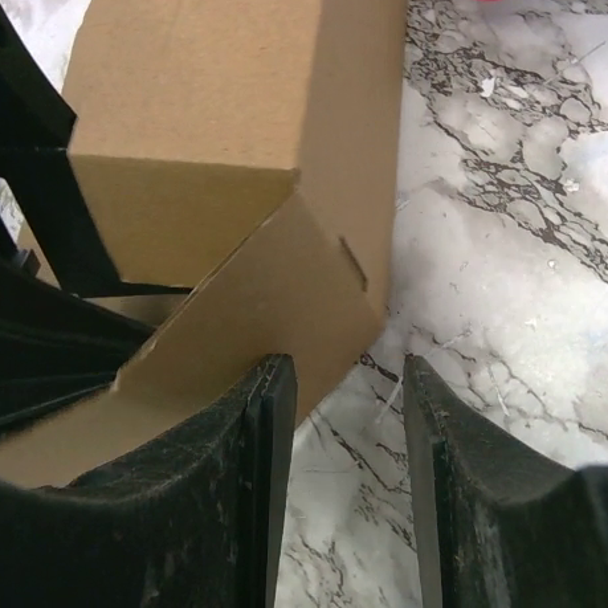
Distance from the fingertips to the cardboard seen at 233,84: 7.3 cm.
